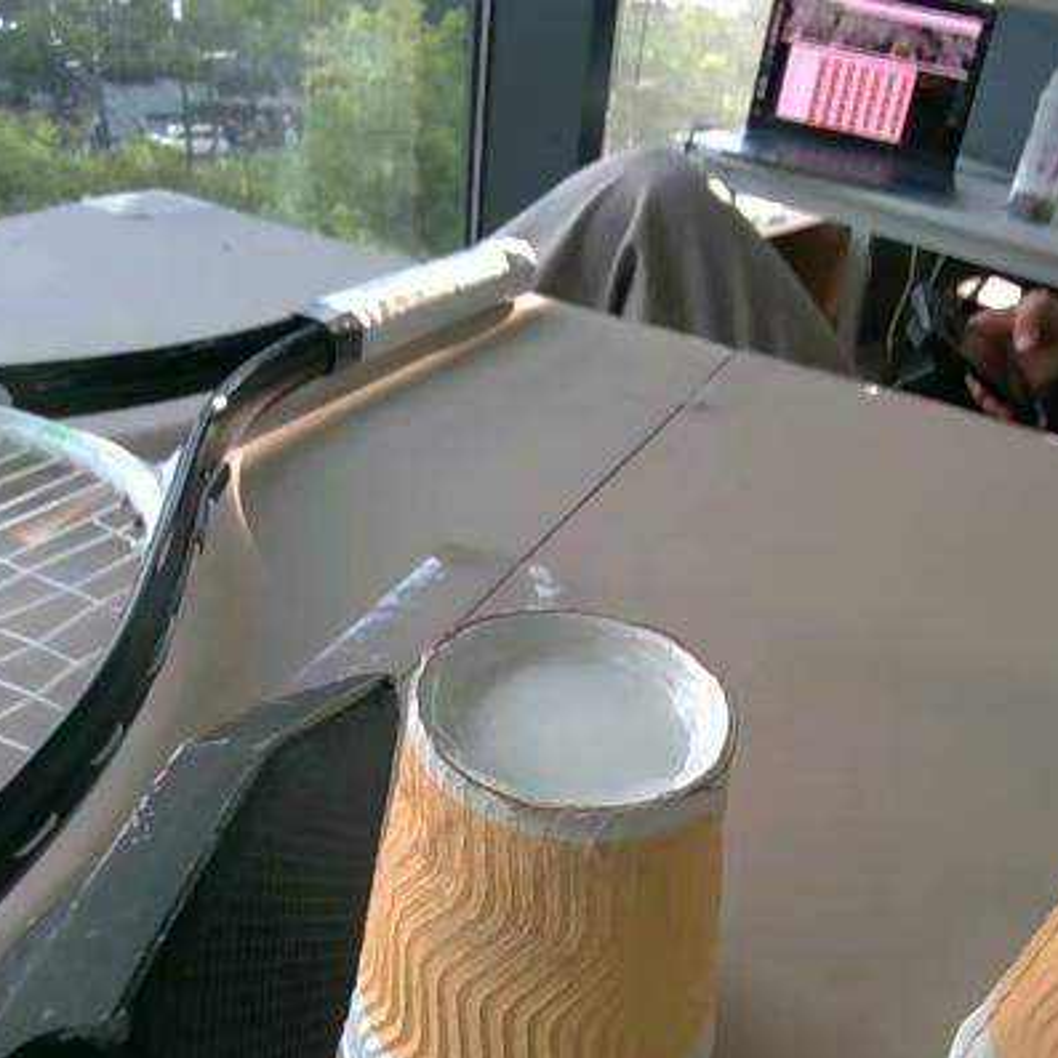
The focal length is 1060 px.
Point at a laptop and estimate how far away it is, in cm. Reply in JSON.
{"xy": [864, 81], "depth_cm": 141.1}
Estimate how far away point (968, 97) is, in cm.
139.5
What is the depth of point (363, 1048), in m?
0.192
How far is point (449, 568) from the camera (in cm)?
36.5
